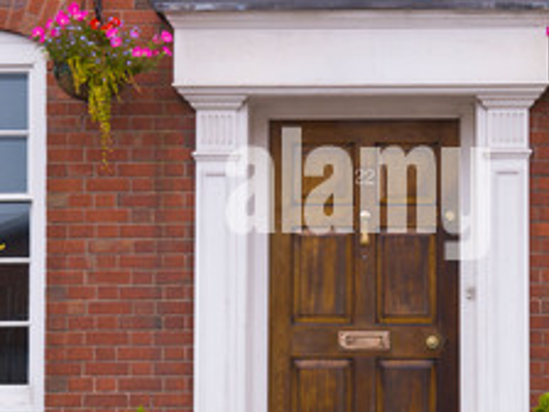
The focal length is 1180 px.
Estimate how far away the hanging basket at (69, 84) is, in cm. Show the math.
Endpoints: (53, 65), (86, 102)
Physical span ~ 24.2 cm
Span in the image = sqrt((86 - 53)**2 + (102 - 65)**2) = 50 px
Distance = focal length * physical span / span in the image = 1180 * 24.2 / 50 = 571.1 cm
